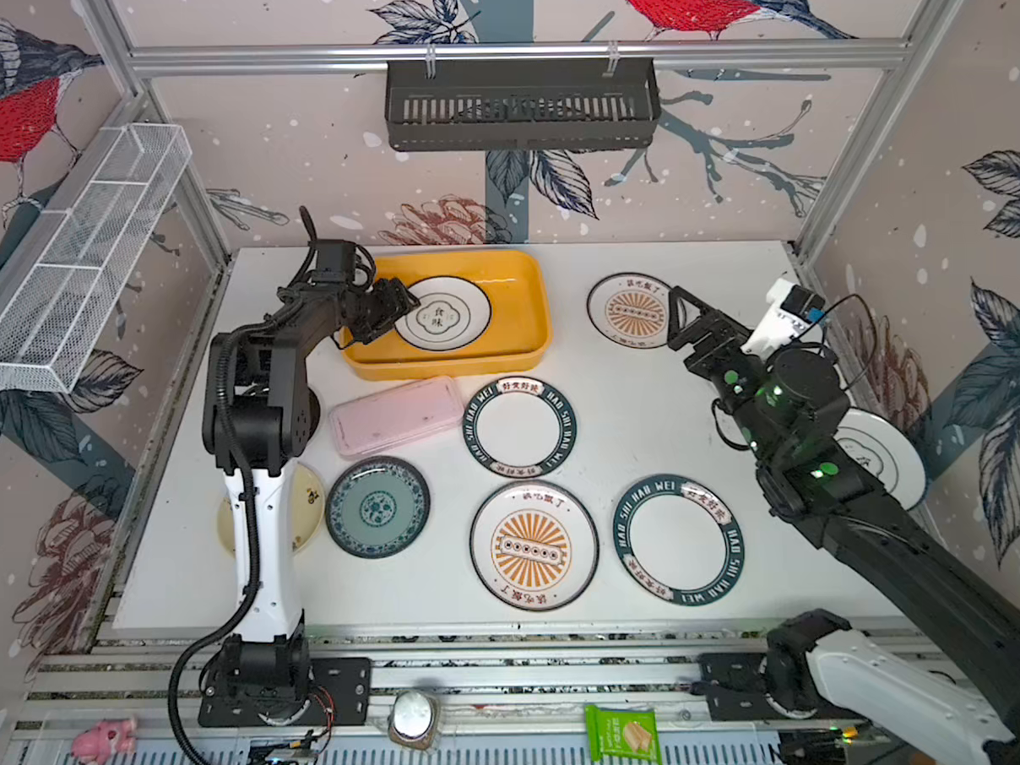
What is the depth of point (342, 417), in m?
0.962
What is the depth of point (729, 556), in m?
0.839
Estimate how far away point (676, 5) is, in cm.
91.7
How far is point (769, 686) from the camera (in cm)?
72.5
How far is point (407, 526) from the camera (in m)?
0.872
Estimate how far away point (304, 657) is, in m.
0.680
